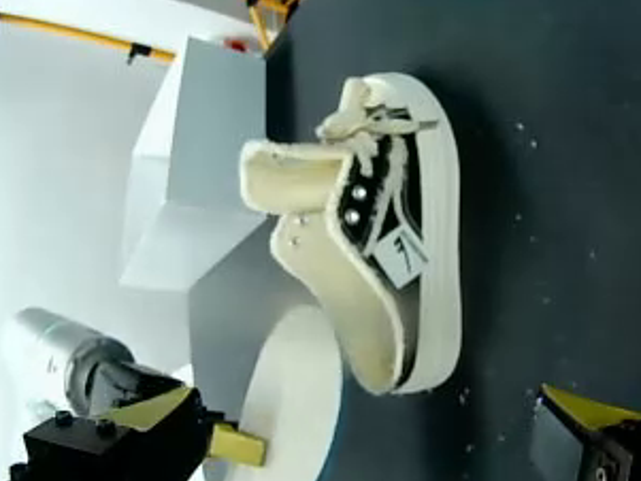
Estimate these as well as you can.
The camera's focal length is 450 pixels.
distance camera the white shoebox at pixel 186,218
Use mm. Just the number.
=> 551
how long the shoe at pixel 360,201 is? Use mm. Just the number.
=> 198
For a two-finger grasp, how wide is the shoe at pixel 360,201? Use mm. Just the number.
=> 129
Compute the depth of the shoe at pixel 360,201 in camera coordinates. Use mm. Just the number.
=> 294
